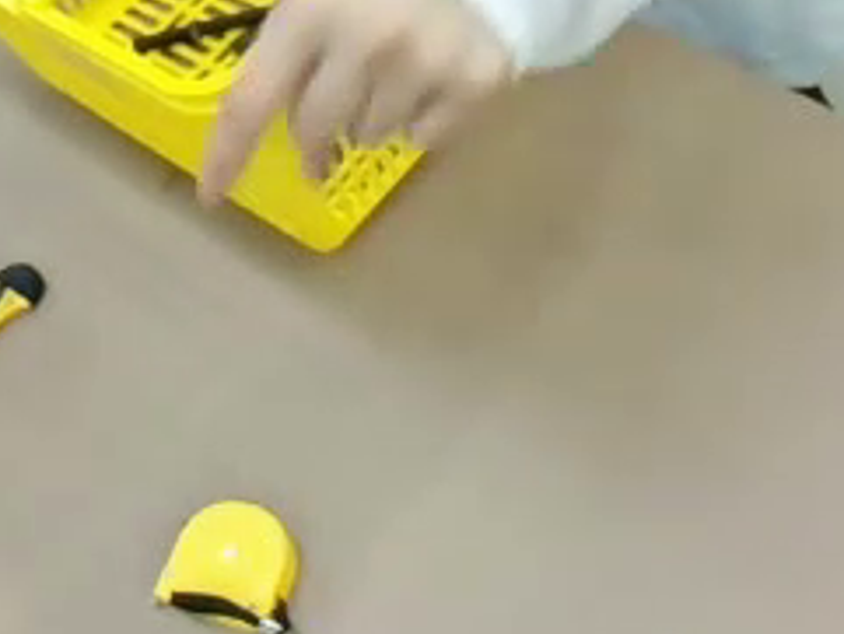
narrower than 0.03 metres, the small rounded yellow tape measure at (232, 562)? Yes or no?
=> no
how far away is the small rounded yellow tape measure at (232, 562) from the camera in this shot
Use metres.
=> ~0.587 metres
